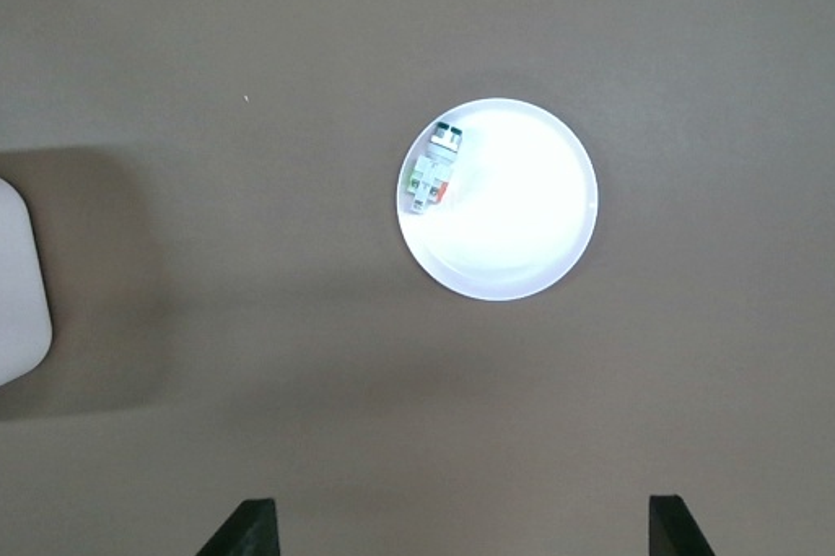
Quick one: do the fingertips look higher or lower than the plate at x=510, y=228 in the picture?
lower

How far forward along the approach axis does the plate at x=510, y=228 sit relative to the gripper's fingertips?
442 mm

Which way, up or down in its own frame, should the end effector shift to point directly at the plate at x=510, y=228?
up

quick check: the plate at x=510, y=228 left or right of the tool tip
right

